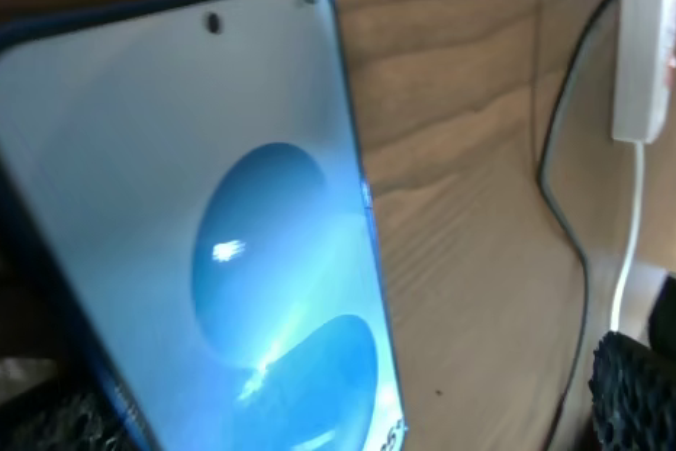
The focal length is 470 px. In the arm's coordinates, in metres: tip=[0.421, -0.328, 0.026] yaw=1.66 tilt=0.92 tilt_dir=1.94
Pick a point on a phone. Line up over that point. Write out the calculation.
Phone: at (147, 118)
Going straight down, the gripper lands at: (300, 319)
Offset right in the image ~ -0.030 m
Offset up in the image ~ 0.049 m
Image right, in the arm's axes = (cos(yaw), sin(yaw)) = (cos(1.66), sin(1.66)) = (-0.089, 0.996)
Image up, in the arm's axes = (-sin(yaw), cos(yaw)) = (-0.996, -0.089)
Move = offset right * image right + offset up * image up = -0.030 * (-0.089, 0.996) + 0.049 * (-0.996, -0.089) = (-0.046, -0.034) m
Target = tip + move = (0.421, -0.328) + (-0.046, -0.034) = (0.375, -0.362) m
Distance to move = sqrt((-0.046)**2 + (-0.034)**2) = 0.057 m
Lined up before the move (within 0.02 m)? 0.057 >= 0.02, so no
